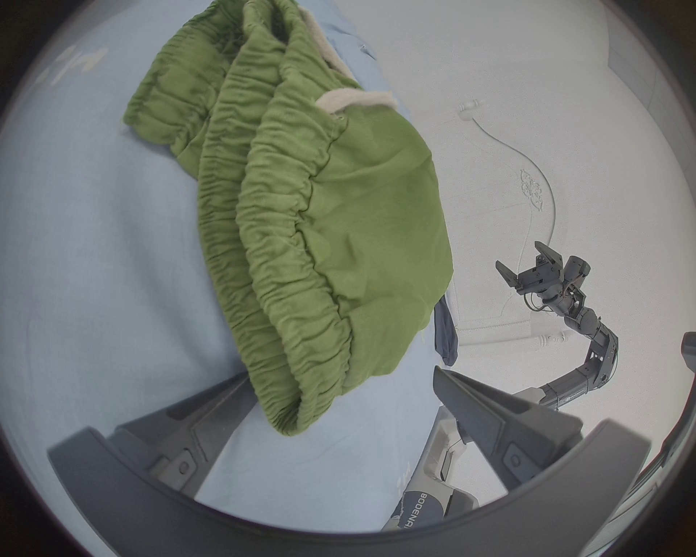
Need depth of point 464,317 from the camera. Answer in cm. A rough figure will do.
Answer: 79 centimeters.
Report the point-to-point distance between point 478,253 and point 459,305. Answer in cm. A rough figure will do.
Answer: 26 centimeters.
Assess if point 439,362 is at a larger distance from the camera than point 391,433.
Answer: Yes.
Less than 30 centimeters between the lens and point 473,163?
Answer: No.
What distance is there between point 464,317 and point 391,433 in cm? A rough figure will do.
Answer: 81 centimeters.
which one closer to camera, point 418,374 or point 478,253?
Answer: Point 418,374.
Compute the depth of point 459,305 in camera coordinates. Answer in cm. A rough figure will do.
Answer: 81 centimeters.
